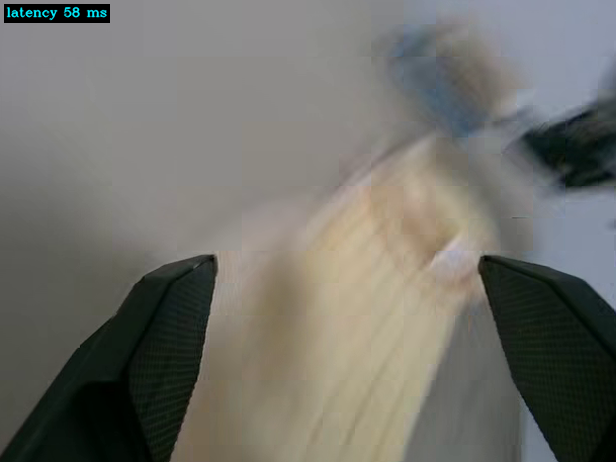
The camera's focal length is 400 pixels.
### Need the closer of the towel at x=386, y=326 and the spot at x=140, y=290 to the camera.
the spot at x=140, y=290

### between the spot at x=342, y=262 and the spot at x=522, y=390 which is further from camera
the spot at x=342, y=262

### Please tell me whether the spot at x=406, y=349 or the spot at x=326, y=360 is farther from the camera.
the spot at x=406, y=349

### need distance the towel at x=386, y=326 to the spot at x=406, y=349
2.2 centimetres

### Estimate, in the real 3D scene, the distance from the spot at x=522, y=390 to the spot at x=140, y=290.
8.1 centimetres

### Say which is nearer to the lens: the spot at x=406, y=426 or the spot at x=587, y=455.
the spot at x=587, y=455

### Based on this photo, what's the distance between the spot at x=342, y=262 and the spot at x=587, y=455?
18.1 centimetres

